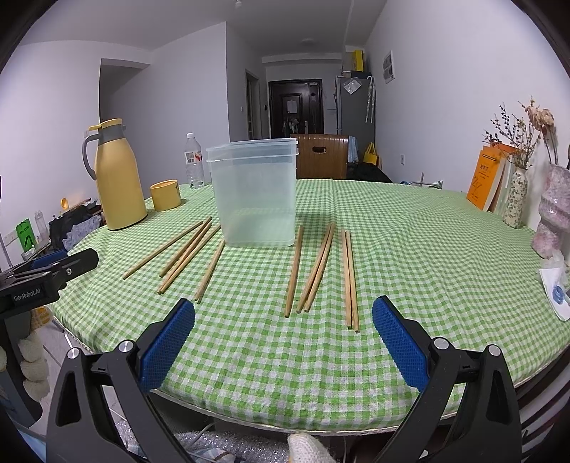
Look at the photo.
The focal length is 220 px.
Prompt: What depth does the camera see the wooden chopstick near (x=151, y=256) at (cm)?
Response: approximately 35.9 cm

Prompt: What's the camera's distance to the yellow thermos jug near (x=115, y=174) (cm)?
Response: approximately 43.9 cm

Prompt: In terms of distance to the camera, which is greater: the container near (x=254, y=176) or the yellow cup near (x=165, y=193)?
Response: the yellow cup

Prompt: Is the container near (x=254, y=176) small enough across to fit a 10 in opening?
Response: yes

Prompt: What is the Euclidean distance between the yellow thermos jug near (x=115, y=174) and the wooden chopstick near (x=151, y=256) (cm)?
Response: approximately 29.2 cm

